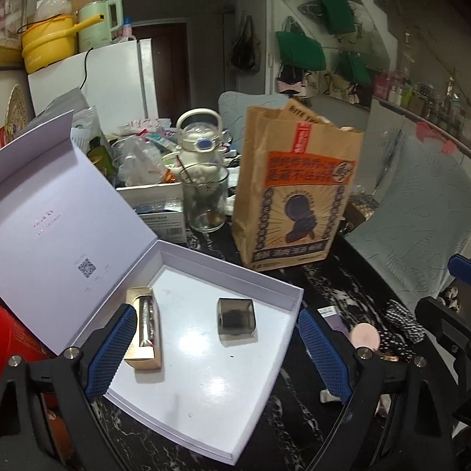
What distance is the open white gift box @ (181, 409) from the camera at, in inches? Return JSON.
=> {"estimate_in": 8}
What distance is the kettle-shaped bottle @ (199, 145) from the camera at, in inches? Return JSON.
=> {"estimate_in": 16}
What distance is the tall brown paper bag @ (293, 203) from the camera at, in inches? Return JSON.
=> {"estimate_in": 11}
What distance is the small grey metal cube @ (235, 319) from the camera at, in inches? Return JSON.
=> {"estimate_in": 10}
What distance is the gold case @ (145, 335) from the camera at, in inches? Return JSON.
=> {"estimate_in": 9}
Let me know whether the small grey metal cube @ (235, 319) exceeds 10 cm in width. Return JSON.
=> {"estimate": false}
